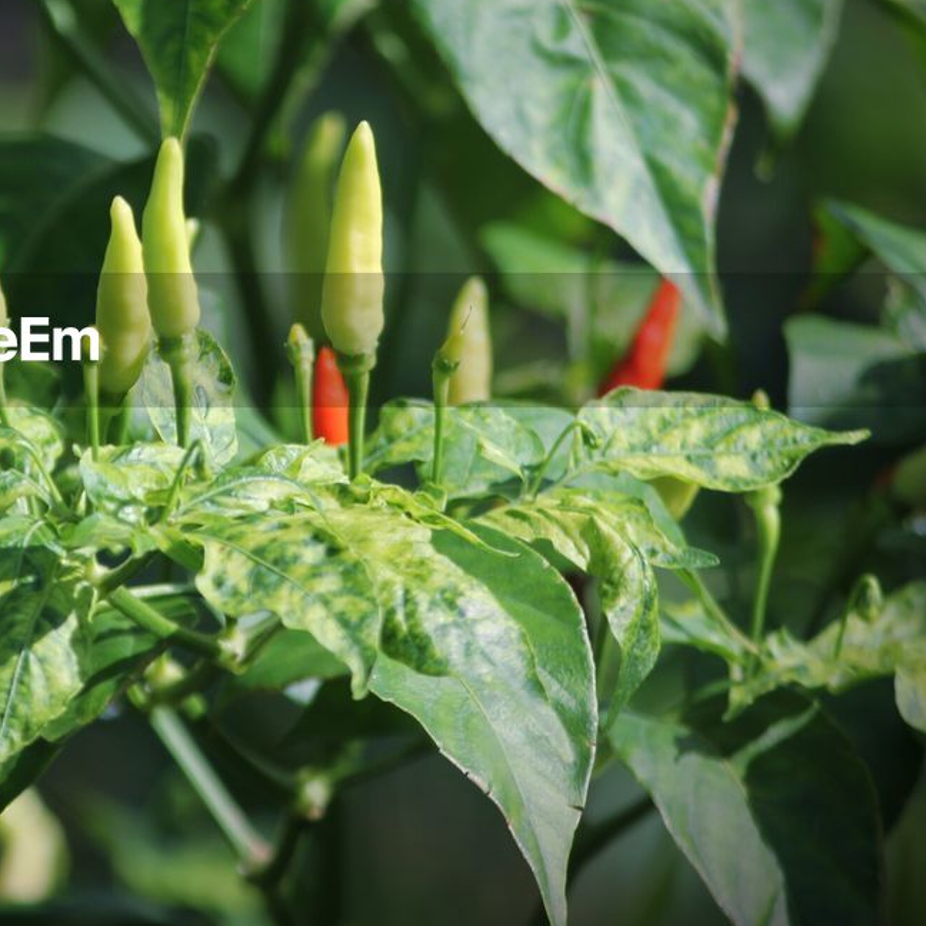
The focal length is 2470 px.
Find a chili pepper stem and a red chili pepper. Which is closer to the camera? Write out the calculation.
Chili pepper stem: pixel (765, 552), depth ≈ 32.9 cm
Red chili pepper: pixel (648, 343), depth ≈ 39.3 cm
Compare the depths: 32.9 < 39.3
Closer: chili pepper stem
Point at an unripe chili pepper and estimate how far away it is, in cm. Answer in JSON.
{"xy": [356, 253], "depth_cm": 30.5}
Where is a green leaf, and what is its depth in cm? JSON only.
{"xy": [586, 25], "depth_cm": 34.1}
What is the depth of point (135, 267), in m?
0.298
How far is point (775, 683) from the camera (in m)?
0.324
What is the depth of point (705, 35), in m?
0.339
